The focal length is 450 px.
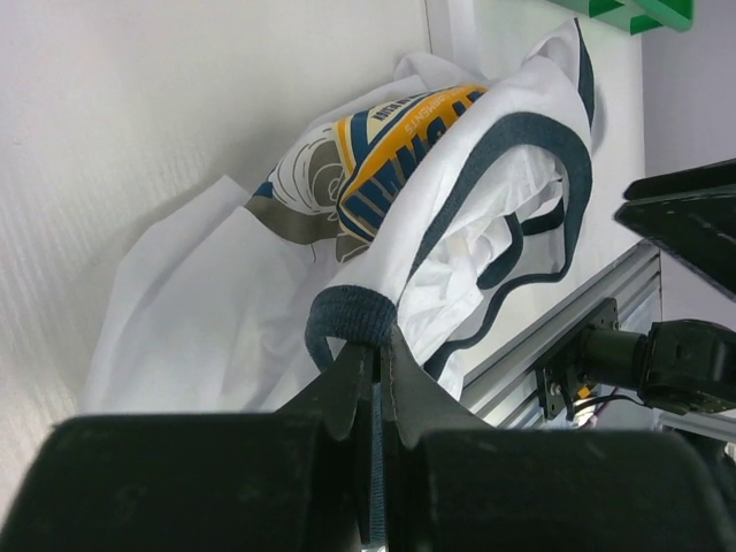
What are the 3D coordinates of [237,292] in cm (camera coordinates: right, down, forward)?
(-6.5, 0.8, 21.4)

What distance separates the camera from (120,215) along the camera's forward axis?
0.617 feet

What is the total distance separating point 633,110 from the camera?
59.2cm

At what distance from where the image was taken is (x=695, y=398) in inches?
16.06

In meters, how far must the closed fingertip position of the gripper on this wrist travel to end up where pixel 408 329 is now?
0.070

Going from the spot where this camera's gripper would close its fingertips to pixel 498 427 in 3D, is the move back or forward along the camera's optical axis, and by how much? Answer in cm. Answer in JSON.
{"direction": "back", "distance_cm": 11.6}

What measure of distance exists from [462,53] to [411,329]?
0.673ft

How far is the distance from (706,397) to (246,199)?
1.404 ft

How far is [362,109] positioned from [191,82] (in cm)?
9.1

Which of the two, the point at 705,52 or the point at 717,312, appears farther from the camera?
the point at 717,312

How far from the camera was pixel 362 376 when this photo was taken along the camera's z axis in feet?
0.319

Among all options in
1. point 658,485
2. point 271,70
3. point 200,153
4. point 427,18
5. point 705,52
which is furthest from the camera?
point 705,52

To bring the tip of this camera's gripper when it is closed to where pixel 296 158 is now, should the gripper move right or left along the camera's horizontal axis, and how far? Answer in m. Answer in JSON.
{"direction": "left", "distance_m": 0.035}

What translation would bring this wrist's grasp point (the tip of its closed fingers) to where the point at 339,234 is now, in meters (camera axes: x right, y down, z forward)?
(-0.017, -0.039, 0.060)

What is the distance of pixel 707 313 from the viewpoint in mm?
692

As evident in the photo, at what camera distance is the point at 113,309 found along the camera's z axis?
184mm

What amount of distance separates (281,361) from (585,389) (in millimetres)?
409

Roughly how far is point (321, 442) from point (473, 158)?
0.168 metres

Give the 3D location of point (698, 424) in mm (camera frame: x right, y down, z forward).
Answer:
(535, 244, 732)

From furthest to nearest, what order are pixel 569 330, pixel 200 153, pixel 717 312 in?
pixel 717 312 > pixel 569 330 > pixel 200 153

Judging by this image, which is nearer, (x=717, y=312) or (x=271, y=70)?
(x=271, y=70)

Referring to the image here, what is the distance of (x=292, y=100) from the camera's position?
24.0 cm

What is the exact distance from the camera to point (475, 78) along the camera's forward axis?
288 millimetres

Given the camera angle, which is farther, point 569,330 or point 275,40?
point 569,330

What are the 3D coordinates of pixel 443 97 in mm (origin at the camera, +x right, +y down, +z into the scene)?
(34, -87, 217)

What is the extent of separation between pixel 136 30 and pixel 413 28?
0.180 m

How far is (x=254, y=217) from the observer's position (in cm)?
20.3
